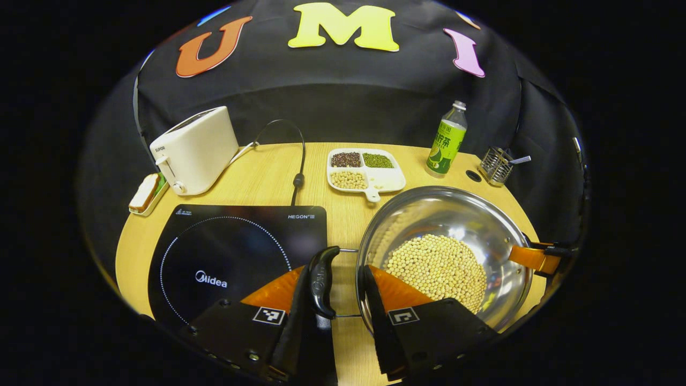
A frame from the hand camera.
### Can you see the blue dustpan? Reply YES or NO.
NO.

### What's the depth of the bean-filled round steel pot at (471,225) in this frame? Round it. Don't guess: give null if it isn't shown.
20 centimeters.

### what is distance of pixel (288,224) to the camera
Round it.
19 centimeters.

